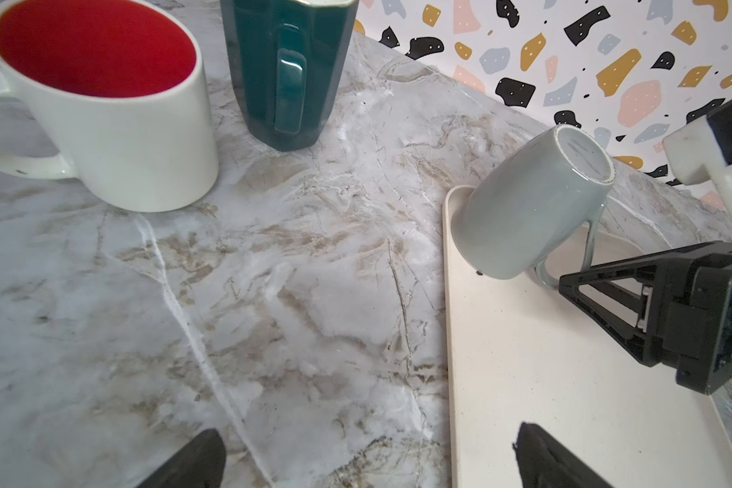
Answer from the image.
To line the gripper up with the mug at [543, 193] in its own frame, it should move 4.5 inches to the right and 1.8 inches up.
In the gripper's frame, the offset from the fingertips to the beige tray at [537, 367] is 5.2 inches to the right, 3.2 inches down and 4.7 inches forward.
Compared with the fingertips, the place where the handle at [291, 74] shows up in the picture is higher.
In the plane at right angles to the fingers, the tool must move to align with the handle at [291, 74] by 1.7 inches to the left and 4.2 inches up.
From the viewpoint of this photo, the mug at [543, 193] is 7.7 inches away.
